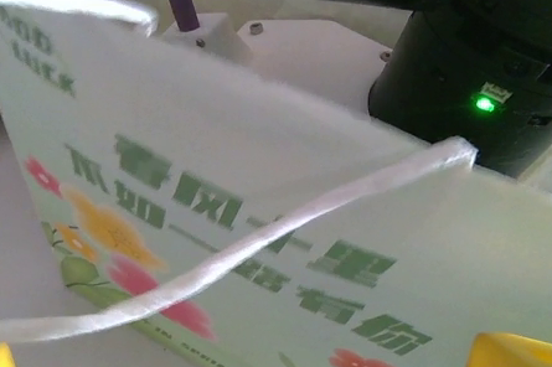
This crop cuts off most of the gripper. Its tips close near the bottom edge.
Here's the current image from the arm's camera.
The distance from the fingertips to the bag at pixel (330,291) is 3 inches.
